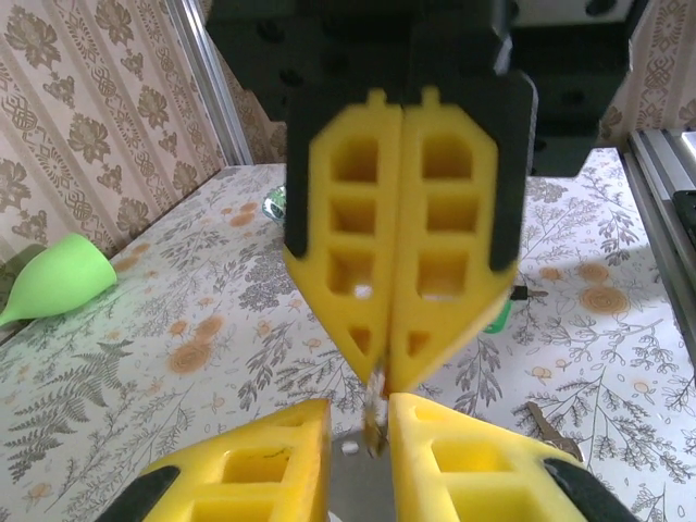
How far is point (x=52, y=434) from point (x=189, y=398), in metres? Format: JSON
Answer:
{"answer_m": 0.127}
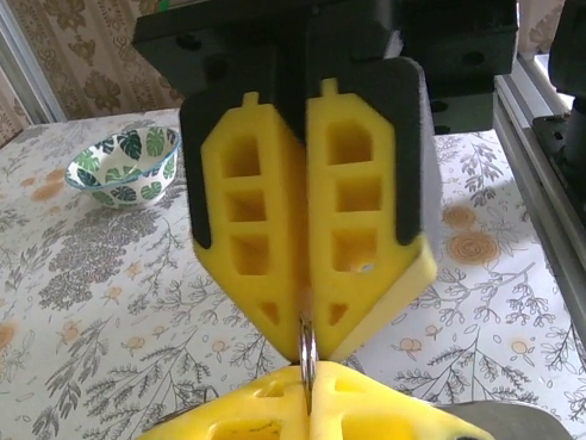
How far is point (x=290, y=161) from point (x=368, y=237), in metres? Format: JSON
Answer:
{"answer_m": 0.027}
